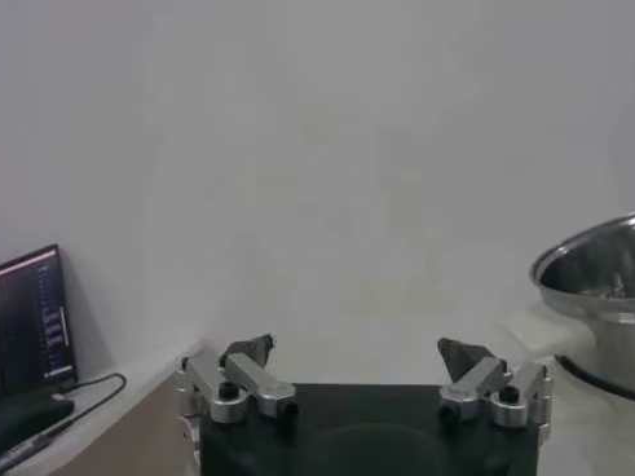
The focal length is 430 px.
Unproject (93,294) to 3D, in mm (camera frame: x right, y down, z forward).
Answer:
(-413, 104, 807)

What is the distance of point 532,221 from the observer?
0.66m

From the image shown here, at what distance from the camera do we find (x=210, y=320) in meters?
0.77

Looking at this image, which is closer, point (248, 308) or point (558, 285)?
point (558, 285)

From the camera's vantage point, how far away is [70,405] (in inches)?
22.34

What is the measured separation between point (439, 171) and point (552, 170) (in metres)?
0.17

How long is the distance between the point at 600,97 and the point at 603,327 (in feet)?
1.56

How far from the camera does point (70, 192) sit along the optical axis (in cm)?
79.3

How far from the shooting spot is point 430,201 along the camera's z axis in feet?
2.23

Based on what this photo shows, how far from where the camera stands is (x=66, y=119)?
778 millimetres

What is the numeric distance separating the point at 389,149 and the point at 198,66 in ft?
1.15

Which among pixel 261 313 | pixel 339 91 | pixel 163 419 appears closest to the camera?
pixel 163 419

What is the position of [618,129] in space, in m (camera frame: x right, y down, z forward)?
(0.455, -0.163, 0.612)

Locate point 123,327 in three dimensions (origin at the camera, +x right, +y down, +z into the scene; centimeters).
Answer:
(-35.8, 16.6, 80.4)

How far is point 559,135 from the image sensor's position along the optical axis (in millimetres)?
631

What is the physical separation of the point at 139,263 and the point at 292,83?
418 mm

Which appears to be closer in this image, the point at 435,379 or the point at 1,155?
the point at 435,379

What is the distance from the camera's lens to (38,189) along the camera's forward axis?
0.81 meters

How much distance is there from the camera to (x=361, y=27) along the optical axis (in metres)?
0.67

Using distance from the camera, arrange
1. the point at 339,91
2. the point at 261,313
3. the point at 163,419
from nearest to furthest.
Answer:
1. the point at 163,419
2. the point at 339,91
3. the point at 261,313

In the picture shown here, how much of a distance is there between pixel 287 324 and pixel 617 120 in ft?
2.01

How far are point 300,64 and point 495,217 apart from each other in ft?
1.31

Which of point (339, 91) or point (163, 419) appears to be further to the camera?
point (339, 91)
